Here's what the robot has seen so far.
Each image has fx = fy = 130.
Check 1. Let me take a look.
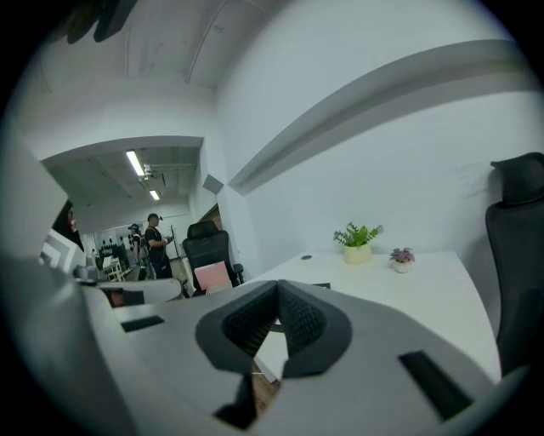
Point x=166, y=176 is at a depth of 327 cm.
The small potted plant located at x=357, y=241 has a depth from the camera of 50 cm.
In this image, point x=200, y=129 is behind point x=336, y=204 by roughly 57 cm.
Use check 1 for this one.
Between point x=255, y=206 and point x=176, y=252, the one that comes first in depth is point x=255, y=206.
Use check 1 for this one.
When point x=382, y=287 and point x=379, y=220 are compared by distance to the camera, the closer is point x=382, y=287.
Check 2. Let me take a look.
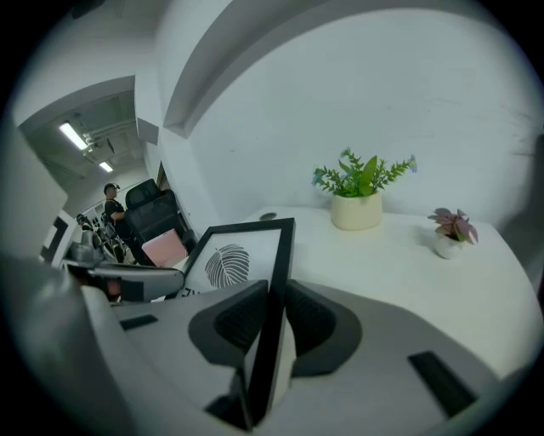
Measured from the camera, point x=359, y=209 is 25 cm away.
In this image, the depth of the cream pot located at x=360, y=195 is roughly 25 cm.
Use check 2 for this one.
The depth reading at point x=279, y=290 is 11 cm.
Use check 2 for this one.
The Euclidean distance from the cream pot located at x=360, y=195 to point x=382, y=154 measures 14 cm.
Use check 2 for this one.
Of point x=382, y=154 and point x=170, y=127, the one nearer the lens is point x=382, y=154.
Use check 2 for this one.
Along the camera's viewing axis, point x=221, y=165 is 67 cm out.
